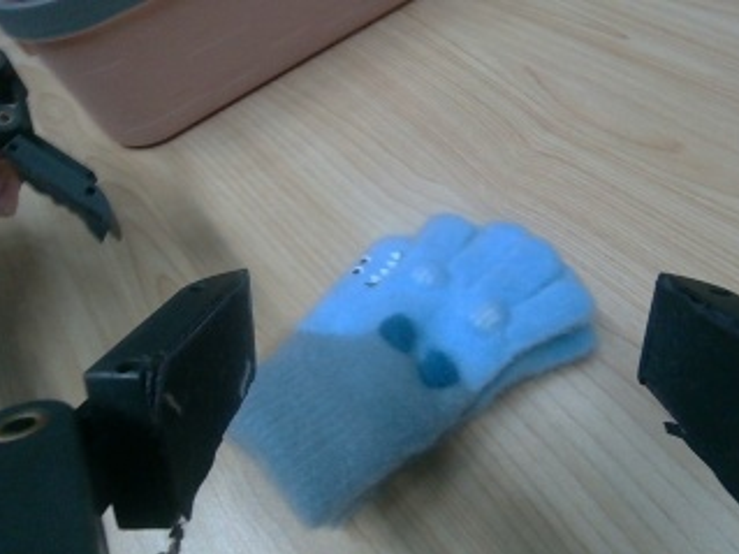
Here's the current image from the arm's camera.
Measure longest side of the blue monster glove at (455, 316). Report lengths in cm.
Answer: Somewhere around 12.8 cm.
